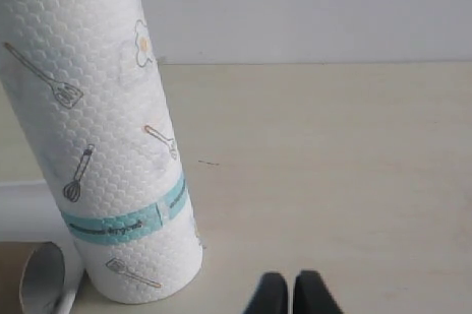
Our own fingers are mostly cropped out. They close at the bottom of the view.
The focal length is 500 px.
Is the roll seen at x=104, y=133 on the left or right of the gripper as seen in the photo?
My answer: left.

What is the remaining forward travel for the fingers to reach the roll seen at x=104, y=133?
The roll seen at x=104, y=133 is 15.9 centimetres ahead.

